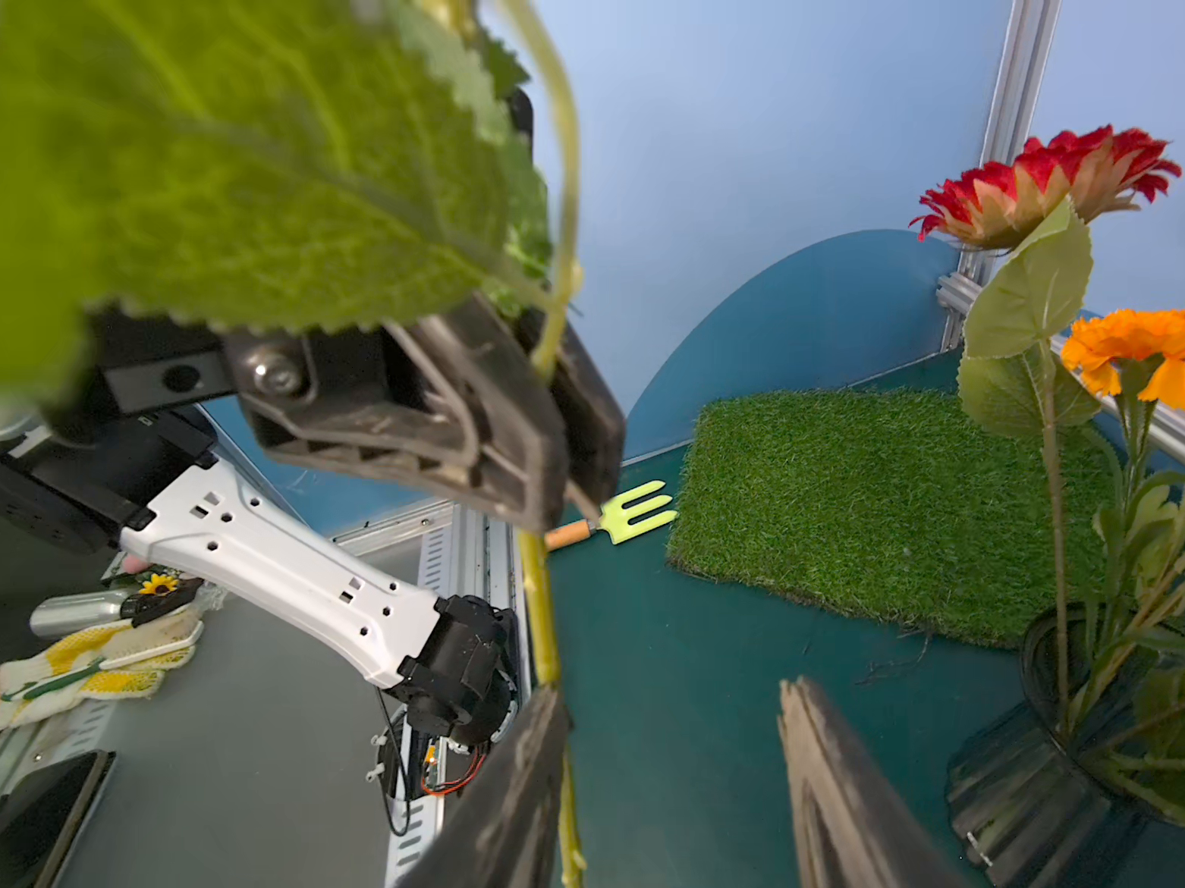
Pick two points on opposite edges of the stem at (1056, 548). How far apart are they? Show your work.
Actual size ≈ 19.0 cm
Opposite edges: (1046, 341), (1065, 734)
Size in the image = √((1065 - 1046)² + (734 - 341)²) = 393 px
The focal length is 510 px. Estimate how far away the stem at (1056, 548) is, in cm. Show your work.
Depth = focal length · actual size / size in the image = 510 · 19.0 / 393 = 24.7 cm
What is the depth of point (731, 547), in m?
0.613
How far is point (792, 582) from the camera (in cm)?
56.5
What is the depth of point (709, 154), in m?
0.596
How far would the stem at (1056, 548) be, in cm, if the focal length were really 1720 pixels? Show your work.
Depth = focal length · actual size / size in the image = 1720 · 19.0 / 393 = 83.2 cm
